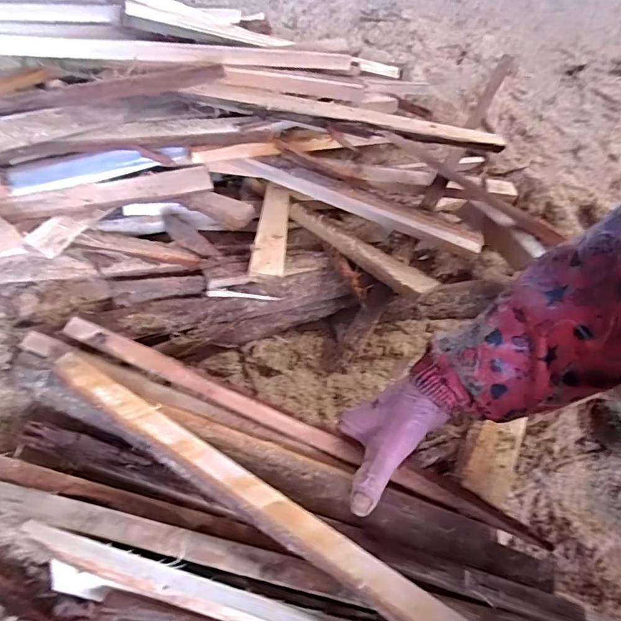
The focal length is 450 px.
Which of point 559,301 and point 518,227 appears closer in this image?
point 559,301

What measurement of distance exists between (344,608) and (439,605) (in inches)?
2.67

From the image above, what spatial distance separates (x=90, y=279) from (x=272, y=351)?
0.249m

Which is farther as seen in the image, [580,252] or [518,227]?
[518,227]

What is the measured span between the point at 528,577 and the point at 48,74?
0.801m

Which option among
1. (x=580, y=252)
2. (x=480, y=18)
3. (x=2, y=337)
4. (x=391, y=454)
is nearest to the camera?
(x=580, y=252)

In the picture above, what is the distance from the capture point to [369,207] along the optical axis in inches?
23.15

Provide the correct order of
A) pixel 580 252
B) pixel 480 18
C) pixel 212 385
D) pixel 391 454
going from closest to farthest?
pixel 580 252 < pixel 391 454 < pixel 212 385 < pixel 480 18

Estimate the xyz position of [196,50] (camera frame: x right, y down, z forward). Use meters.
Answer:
(-0.144, -0.328, 0.575)

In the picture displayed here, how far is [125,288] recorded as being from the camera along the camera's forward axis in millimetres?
569

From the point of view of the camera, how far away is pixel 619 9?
1255 millimetres

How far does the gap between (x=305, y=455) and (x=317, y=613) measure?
0.121 metres

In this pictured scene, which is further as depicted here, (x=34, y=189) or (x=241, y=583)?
(x=34, y=189)

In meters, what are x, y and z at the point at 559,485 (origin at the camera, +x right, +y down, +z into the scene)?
(0.270, 0.190, 0.493)

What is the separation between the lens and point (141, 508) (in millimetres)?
393

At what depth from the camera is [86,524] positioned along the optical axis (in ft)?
1.194

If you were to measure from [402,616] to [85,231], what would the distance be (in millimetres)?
528

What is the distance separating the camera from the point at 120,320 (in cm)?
54.2

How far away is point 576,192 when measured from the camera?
78.4cm

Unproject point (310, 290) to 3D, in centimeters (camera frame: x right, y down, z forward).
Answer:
(0.0, -2.5, 57.4)

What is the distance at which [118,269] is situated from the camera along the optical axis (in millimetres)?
583

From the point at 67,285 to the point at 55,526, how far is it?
312 millimetres

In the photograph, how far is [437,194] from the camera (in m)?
0.620
